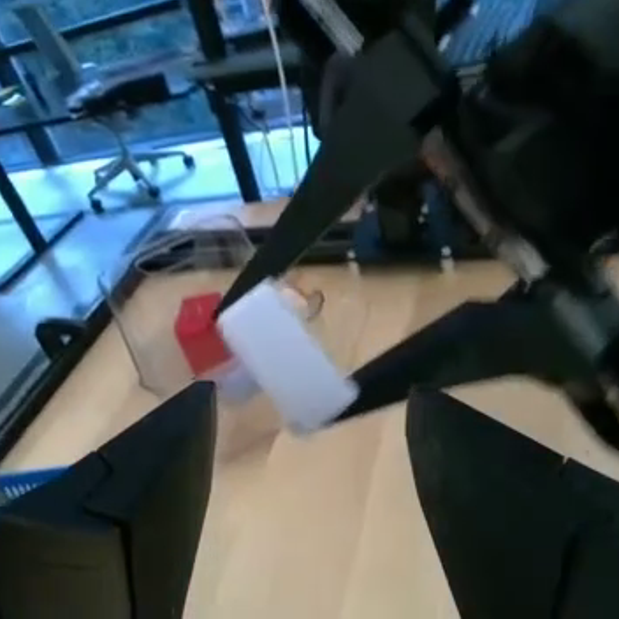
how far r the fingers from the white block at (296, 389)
approximately 3.5 cm
